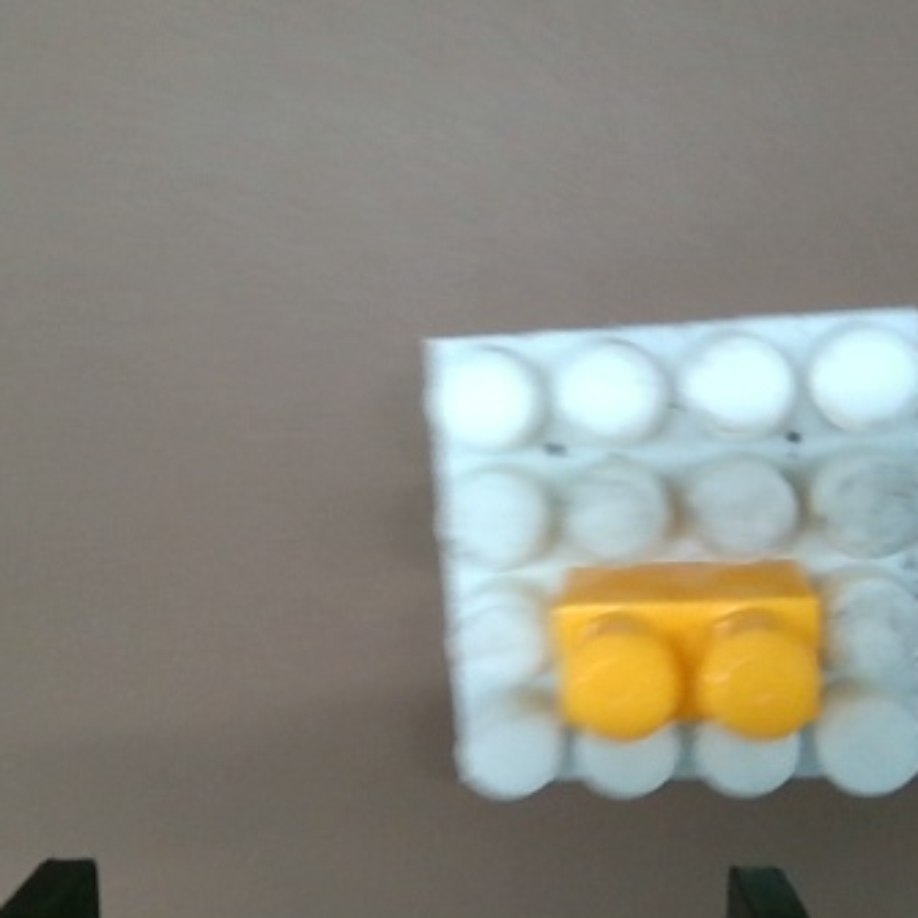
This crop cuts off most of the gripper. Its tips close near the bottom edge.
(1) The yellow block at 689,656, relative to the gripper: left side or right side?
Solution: right
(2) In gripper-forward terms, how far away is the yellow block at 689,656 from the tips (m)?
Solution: 0.089 meters
